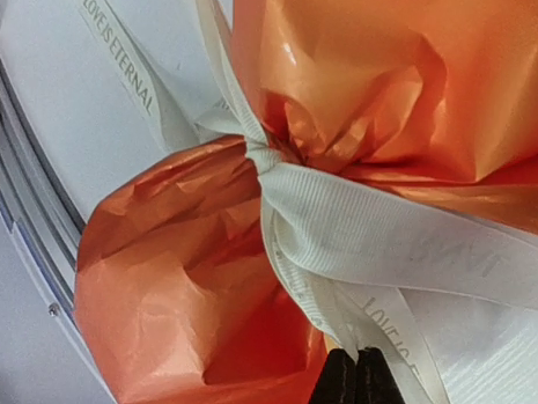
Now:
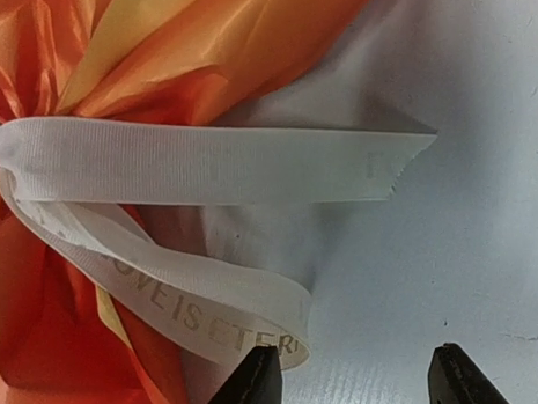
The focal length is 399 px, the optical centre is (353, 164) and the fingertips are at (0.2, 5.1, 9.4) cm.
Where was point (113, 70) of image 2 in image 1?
[485, 178]
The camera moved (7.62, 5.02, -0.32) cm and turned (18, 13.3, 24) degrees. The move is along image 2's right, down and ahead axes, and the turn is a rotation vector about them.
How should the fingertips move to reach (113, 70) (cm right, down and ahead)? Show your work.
In image 1: (485, 178)
Lens distortion: too large to triangulate
Depth by eye: about 9.1 cm
Right of the camera: about -6.4 cm
Down from the camera: about -2.5 cm
Offset = (right, down, depth) - fingertips = (-6.4, -2.5, 9.1) - (0.2, 5.1, 9.4) = (-6.6, -7.6, -0.3) cm
Between the fingers? no
